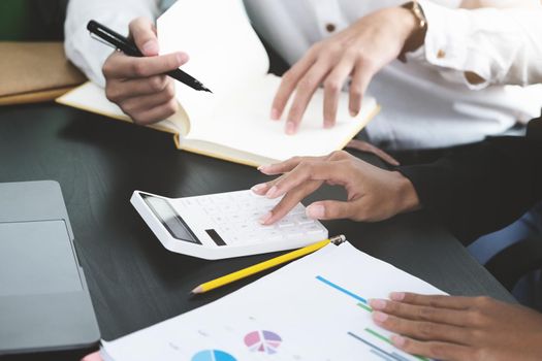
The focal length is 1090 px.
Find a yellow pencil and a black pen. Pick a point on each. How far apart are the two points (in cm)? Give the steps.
Yellow pencil: pixel (265, 265), depth ≈ 94.5 cm
Black pen: pixel (136, 53), depth ≈ 120.1 cm
Difference in the image plane ≈ 25.7 cm
Depth difference = 120.1 − 94.5 = 25.6 cm
Total distance = √(difference in the image plane² + depth difference²) = √(25.7² + 25.6²) = 36.3 cm
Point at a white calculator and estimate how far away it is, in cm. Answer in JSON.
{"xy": [225, 225], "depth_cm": 99.0}
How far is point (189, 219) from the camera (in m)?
0.991
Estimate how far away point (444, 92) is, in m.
1.500
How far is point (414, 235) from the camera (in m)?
1.033
